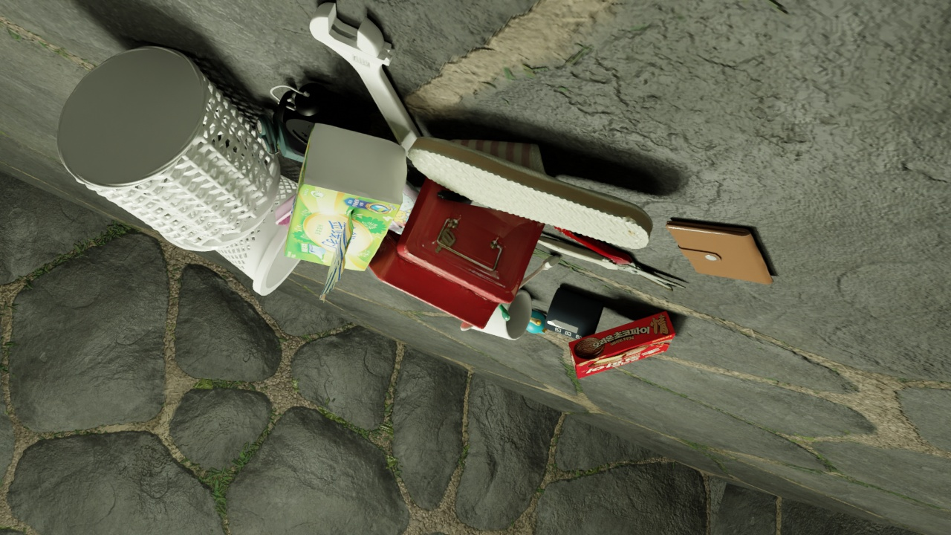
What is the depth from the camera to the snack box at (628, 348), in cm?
107.0
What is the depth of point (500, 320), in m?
1.205
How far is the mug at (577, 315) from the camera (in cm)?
111.6
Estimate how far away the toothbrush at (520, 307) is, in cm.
92.8
